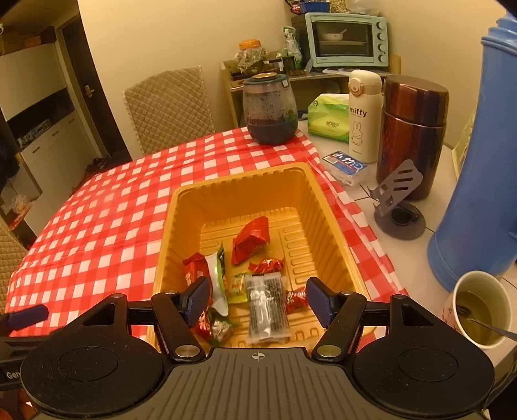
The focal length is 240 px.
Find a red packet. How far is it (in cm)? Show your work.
Position in the image: (251, 240)
Edge pixels: (241, 230), (258, 251)
Size in pixels = sqrt((258 - 241)**2 + (251 - 230)**2) = 27 px
Real size ~ 3.5 cm
Depth = focal length * real size / size in pixels = 240 * 3.5 / 27 = 31.1 cm
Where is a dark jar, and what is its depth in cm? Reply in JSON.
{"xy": [270, 109], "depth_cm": 48.9}
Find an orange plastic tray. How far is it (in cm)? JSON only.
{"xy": [239, 190], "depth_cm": 36.9}
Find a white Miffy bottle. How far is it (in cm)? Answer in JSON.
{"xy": [363, 117], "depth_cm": 38.5}
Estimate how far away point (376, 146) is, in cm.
42.3
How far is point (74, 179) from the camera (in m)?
2.17
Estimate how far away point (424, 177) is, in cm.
32.2
